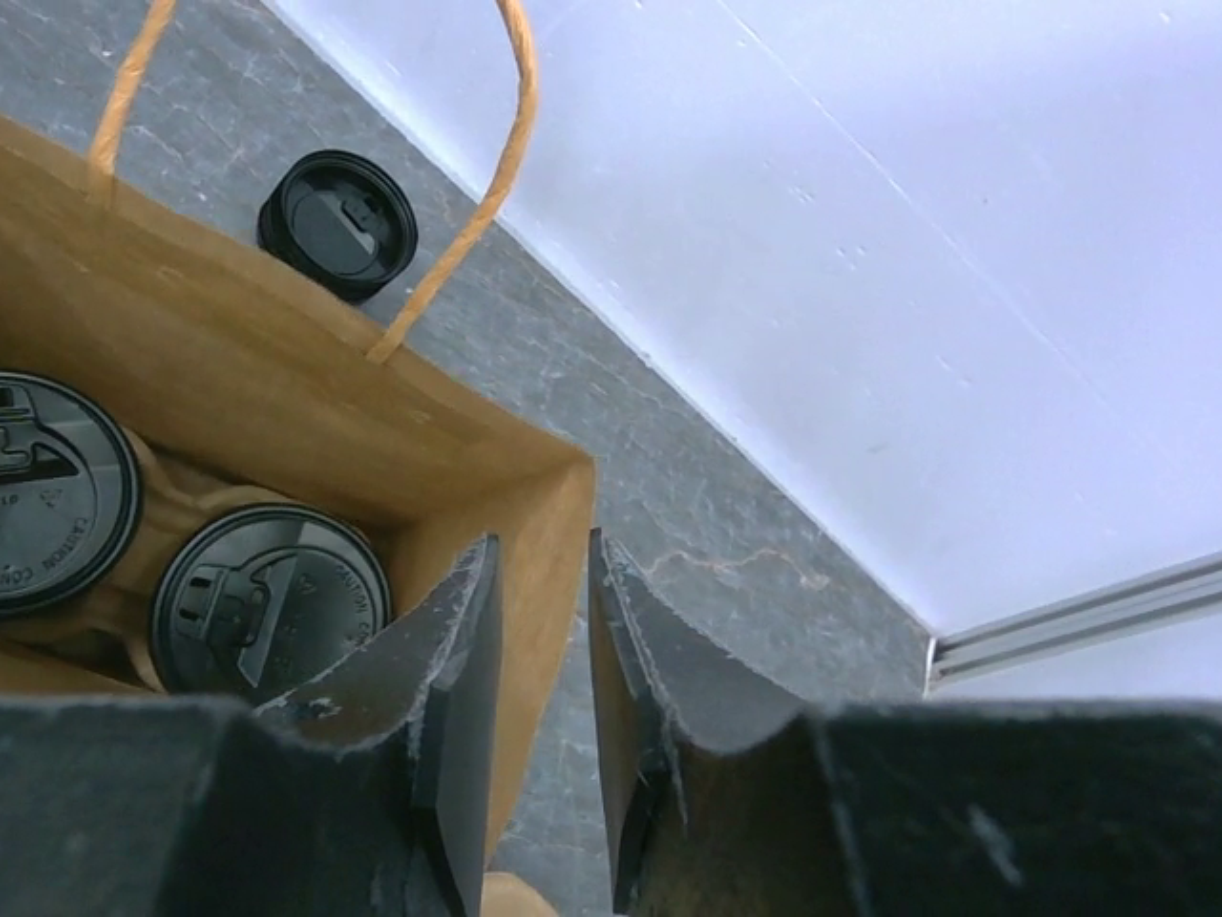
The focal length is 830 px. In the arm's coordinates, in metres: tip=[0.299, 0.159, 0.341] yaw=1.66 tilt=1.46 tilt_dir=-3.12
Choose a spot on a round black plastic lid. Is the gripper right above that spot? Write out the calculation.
Round black plastic lid: pixel (335, 211)
Going straight down, the gripper lands at: (204, 813)
Offset right in the image ~ -0.005 m (measured parallel to the ground, though from here the point appears right of the landing spot)
Offset up in the image ~ 0.356 m
Image right, in the arm's axes = (cos(yaw), sin(yaw)) = (cos(1.66), sin(1.66)) = (-0.089, 0.996)
Image up, in the arm's axes = (-sin(yaw), cos(yaw)) = (-0.996, -0.089)
Move = offset right * image right + offset up * image up = -0.005 * (-0.089, 0.996) + 0.356 * (-0.996, -0.089) = (-0.354, -0.037) m
Goal = tip + move = (0.299, 0.159) + (-0.354, -0.037) = (-0.055, 0.122) m
Length of the move = sqrt((-0.354)**2 + (-0.037)**2) = 0.356 m
Lined up (within 0.02 m)? 0.356 >= 0.02, so no
